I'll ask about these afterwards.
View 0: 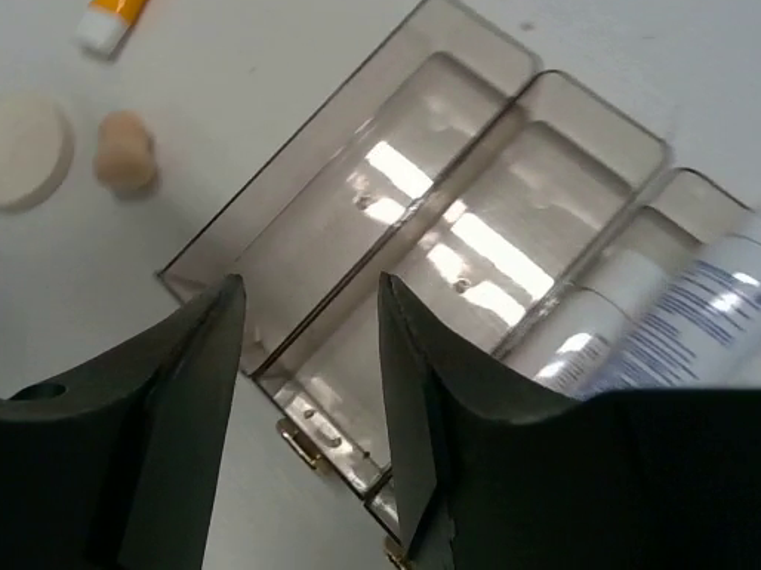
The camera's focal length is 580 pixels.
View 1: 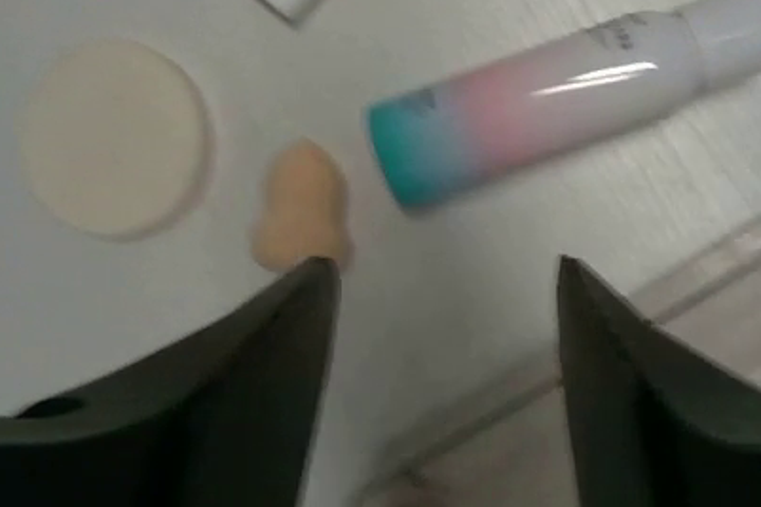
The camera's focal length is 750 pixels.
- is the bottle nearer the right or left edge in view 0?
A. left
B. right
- B
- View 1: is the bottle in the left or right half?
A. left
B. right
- B
